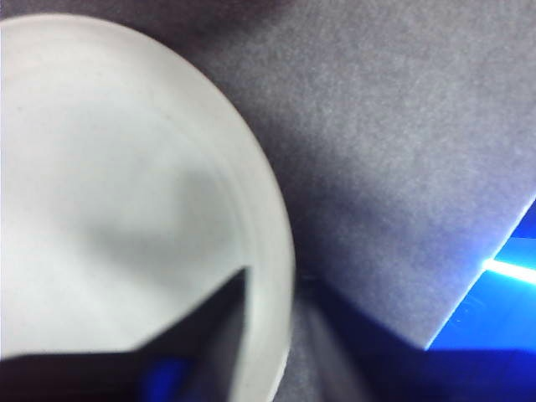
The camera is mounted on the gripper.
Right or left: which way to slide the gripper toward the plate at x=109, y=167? left
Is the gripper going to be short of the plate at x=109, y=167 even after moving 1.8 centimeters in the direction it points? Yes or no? yes
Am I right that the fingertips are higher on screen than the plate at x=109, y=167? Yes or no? no
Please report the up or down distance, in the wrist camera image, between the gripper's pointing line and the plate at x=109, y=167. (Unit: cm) up: 3.1
